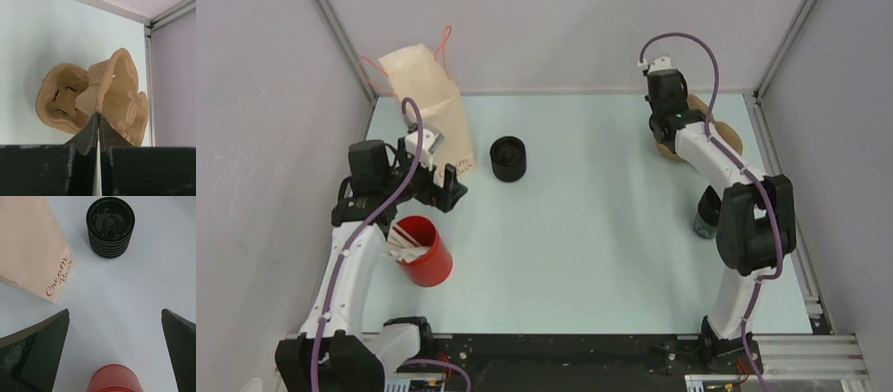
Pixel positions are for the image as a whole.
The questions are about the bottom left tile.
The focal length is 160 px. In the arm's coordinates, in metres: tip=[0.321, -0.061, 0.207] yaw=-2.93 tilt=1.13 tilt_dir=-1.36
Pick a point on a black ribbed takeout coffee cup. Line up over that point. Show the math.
Black ribbed takeout coffee cup: at (110, 226)
Spot straight below the gripper: (116, 326)
Error right in the image ≈ -0.010 m
Error up in the image ≈ 0.183 m
Image right, in the arm's axes = (cos(yaw), sin(yaw)) = (cos(-2.93), sin(-2.93)) = (-0.978, -0.210)
Image up, in the arm's axes = (-sin(yaw), cos(yaw)) = (0.210, -0.978)
Move = error right × image right + error up × image up = -0.010 × (-0.978, -0.210) + 0.183 × (0.210, -0.978) = (0.048, -0.177) m
Target = tip + move = (0.321, -0.061) + (0.048, -0.177) = (0.369, -0.238) m
Distance to move = √(0.048² + (-0.177)²) = 0.183 m
Lined up before the move (within 0.02 m)? 0.183 ≥ 0.02, so no
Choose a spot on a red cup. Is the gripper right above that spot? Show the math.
Red cup: at (114, 380)
Spot straight below the gripper: (116, 326)
Error right in the image ≈ -0.002 m
Error up in the image ≈ -0.080 m
Image right, in the arm's axes = (cos(yaw), sin(yaw)) = (cos(-2.93), sin(-2.93)) = (-0.978, -0.210)
Image up, in the arm's axes = (-sin(yaw), cos(yaw)) = (0.210, -0.978)
Move = error right × image right + error up × image up = -0.002 × (-0.978, -0.210) + (-0.080) × (0.210, -0.978) = (-0.015, 0.079) m
Target = tip + move = (0.321, -0.061) + (-0.015, 0.079) = (0.306, 0.018) m
Distance to move = √((-0.015)² + 0.079²) = 0.080 m
Lined up (within 0.02 m)? 0.080 ≥ 0.02, so no
